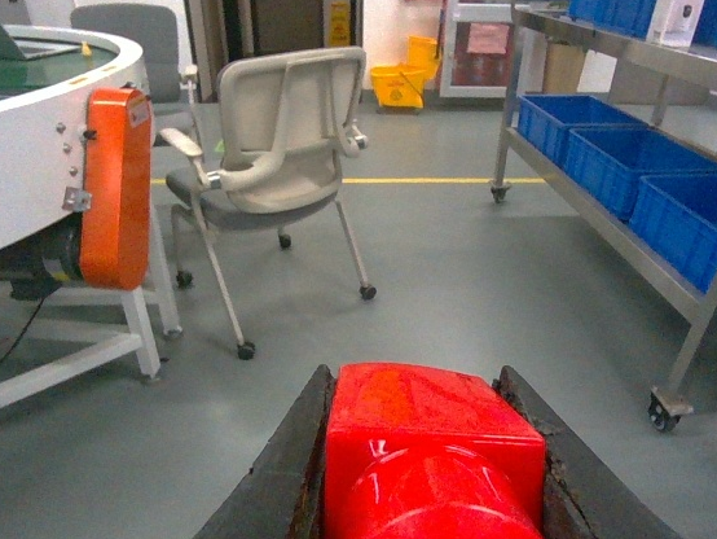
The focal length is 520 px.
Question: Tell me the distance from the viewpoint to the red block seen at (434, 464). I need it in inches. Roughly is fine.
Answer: 3

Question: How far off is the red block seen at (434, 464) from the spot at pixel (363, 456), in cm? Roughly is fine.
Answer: 1

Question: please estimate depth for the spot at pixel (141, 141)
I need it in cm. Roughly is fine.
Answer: 118

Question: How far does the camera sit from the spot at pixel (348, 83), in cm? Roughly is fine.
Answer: 142

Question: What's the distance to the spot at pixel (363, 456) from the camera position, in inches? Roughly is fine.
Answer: 3

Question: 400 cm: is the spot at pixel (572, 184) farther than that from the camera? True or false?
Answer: False.

